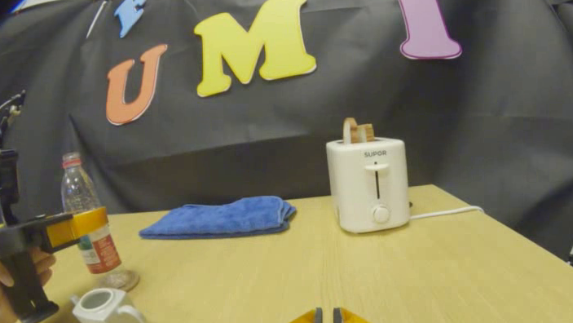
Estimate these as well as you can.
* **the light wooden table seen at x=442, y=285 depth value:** 23.4cm
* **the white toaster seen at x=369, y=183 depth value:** 43.4cm
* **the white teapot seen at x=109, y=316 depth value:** 16.5cm
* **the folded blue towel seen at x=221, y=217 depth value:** 59.0cm
